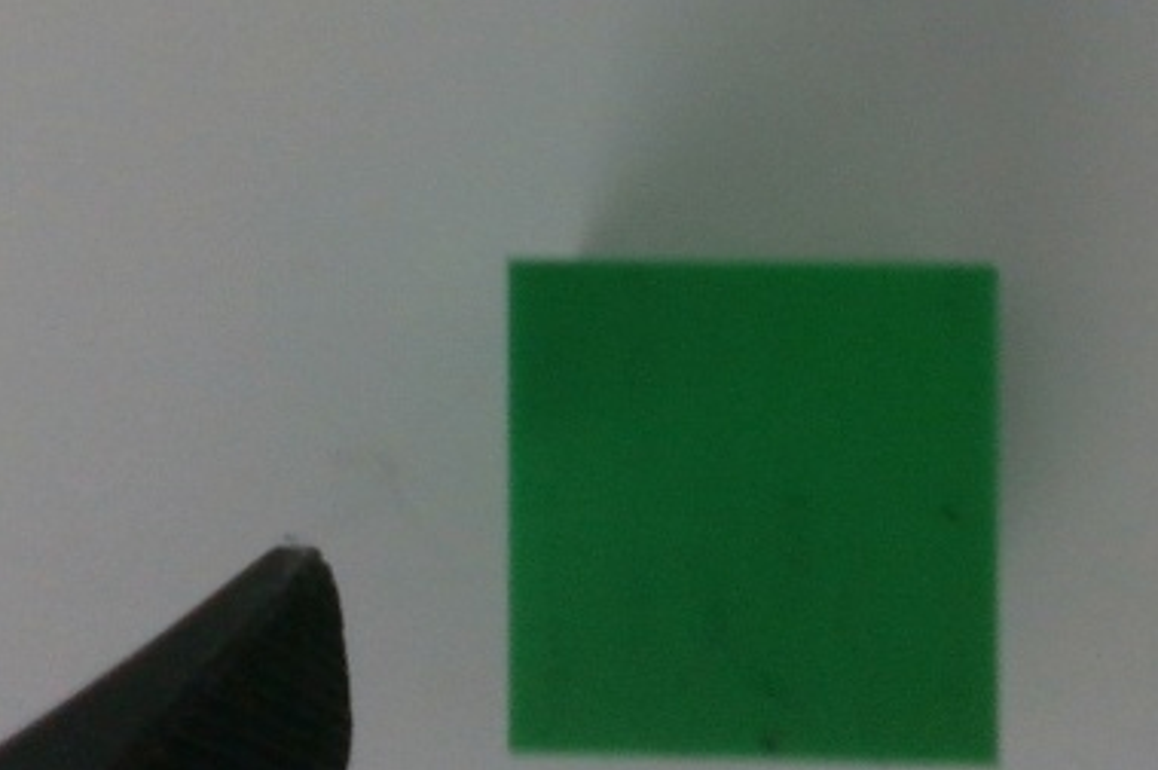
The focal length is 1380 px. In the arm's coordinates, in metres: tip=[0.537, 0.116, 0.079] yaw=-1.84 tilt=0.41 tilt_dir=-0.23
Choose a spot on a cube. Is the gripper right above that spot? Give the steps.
Cube: pixel (750, 508)
Spot straight below the gripper: (742, 648)
Error right in the image ≈ 0.002 m
Error up in the image ≈ 0.013 m
Image right, in the arm's axes = (cos(yaw), sin(yaw)) = (cos(-1.84), sin(-1.84)) = (-0.266, -0.964)
Image up, in the arm's axes = (-sin(yaw), cos(yaw)) = (0.964, -0.266)
Move = error right × image right + error up × image up = 0.002 × (-0.266, -0.964) + 0.013 × (0.964, -0.266) = (0.012, -0.005) m
Goal = tip + move = (0.537, 0.116) + (0.012, -0.005) = (0.549, 0.111) m
Distance to move = √(0.012² + (-0.005)²) = 0.013 m
Lined up (within 0.02 m)? 0.013 < 0.02, so yes
